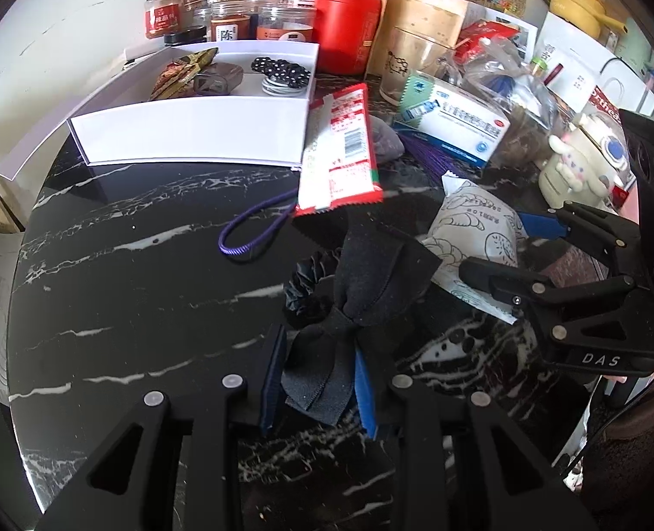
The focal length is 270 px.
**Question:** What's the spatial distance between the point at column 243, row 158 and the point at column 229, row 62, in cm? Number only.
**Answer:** 23.7

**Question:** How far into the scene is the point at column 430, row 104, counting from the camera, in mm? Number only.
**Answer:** 223

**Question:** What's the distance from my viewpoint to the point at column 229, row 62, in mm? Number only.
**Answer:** 281

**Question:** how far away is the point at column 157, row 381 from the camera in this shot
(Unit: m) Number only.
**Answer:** 0.107

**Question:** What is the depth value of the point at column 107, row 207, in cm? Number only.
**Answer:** 15.3

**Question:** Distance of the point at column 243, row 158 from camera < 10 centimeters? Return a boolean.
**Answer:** false

